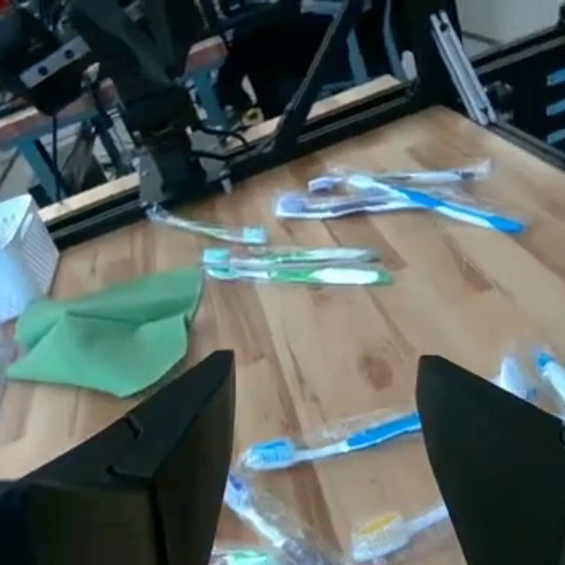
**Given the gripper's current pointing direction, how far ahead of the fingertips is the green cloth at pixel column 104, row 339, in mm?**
330 millimeters

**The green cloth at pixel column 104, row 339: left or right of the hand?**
left

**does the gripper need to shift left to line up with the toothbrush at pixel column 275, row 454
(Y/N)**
Y

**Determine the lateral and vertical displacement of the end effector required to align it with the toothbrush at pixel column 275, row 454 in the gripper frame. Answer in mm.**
left: 16 millimeters, down: 151 millimeters

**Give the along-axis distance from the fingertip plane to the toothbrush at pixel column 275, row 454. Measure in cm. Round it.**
18 centimeters

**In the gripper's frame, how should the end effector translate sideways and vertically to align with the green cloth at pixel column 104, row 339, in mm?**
left: 173 millimeters, down: 142 millimeters

